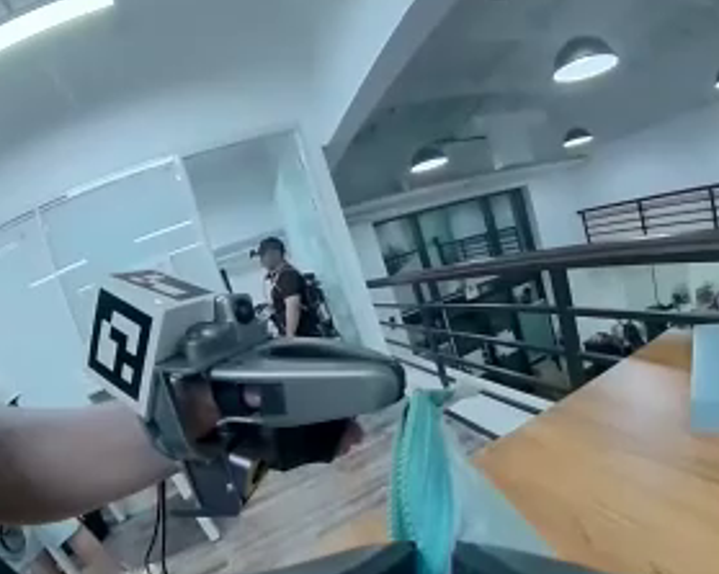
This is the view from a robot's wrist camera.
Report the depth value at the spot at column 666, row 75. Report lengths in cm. 421.9 cm
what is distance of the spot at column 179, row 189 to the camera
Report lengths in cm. 283.5 cm
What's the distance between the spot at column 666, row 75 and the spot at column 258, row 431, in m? 6.640 m
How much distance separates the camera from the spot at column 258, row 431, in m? 0.237 m
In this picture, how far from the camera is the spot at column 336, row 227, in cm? 303.8 cm
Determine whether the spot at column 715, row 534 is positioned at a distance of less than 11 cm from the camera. no
